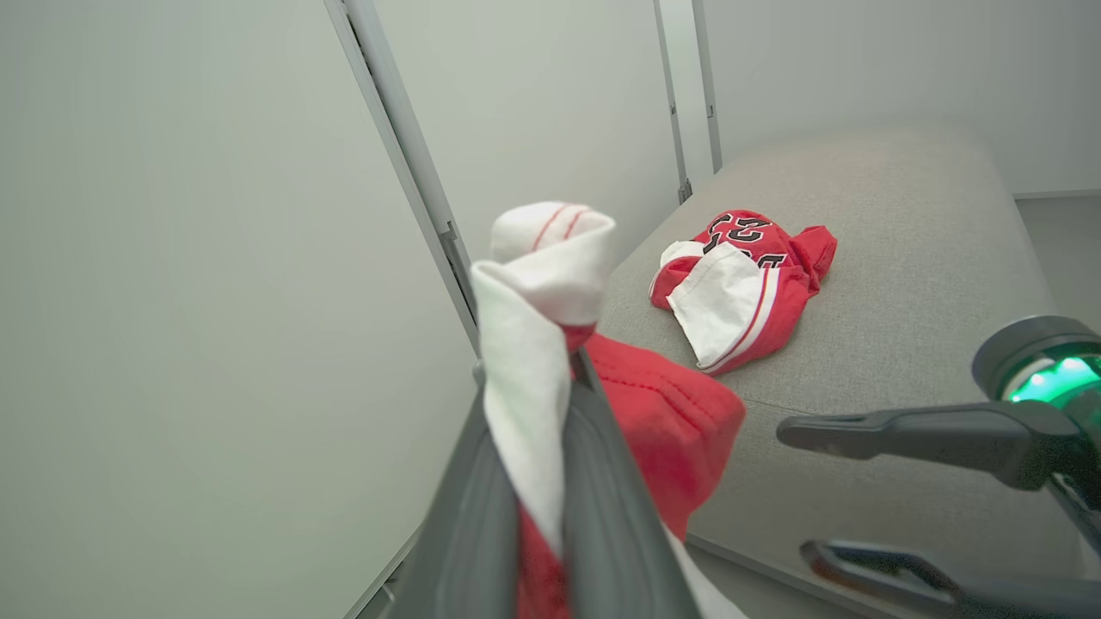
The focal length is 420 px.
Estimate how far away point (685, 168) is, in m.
1.615
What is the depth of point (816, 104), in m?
1.218
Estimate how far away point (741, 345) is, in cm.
41.0
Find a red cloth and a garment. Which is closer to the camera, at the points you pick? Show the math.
Red cloth: at (678, 411), depth: about 10.2 cm
Garment: at (740, 276), depth: about 44.6 cm
Compare the depths: 10.2 < 44.6
Closer: red cloth
